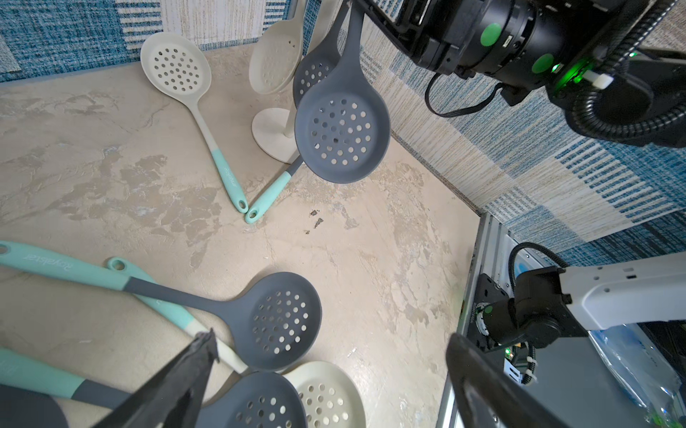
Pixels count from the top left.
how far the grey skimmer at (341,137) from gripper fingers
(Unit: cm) 21.1 centimeters
